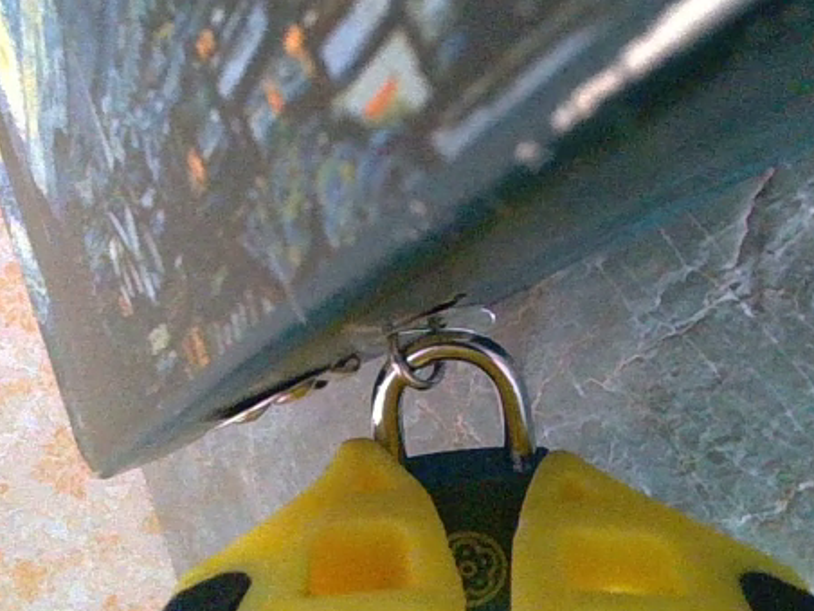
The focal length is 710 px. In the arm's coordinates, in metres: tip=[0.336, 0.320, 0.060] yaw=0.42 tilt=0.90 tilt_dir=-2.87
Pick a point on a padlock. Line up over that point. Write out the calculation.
Padlock: pixel (470, 532)
Spot straight below the gripper: (679, 390)
Error right in the picture ≈ 0.013 m, after correcting for the viewing angle (in raw pixels, the point is left of the landing spot)
Error up in the picture ≈ 0.012 m, after correcting for the viewing angle (in raw pixels, the point is below the landing spot)
Picture right, in the arm's axes = (cos(yaw), sin(yaw)) = (cos(0.42), sin(0.42)) = (0.913, 0.408)
Picture up, in the arm's axes = (-sin(yaw), cos(yaw)) = (-0.408, 0.913)
Move = error right × picture right + error up × picture up = 0.013 × (0.913, 0.408) + 0.012 × (-0.408, 0.913) = (0.007, 0.016) m
Goal = tip + move = (0.336, 0.320) + (0.007, 0.016) = (0.343, 0.336) m
Distance to move = √(0.007² + 0.016²) = 0.017 m
Lined up to begin with (within 0.02 m)? 0.017 < 0.02, so yes
